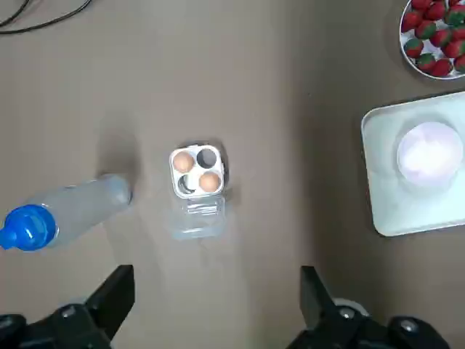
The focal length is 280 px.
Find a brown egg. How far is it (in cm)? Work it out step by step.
Position in the image: (183, 161)
Edges: (176, 155), (190, 169)
Apparent size = sqrt((190 - 176)^2 + (169 - 155)^2) = 20 px
True size: about 4.1 cm
Distance = focal length * true size / apparent size = 280 * 4.1 / 20 = 57.4 cm
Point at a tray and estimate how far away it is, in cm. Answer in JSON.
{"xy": [404, 209], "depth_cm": 58.4}
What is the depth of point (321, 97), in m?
0.565
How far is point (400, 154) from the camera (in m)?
0.544
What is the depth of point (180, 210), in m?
0.587
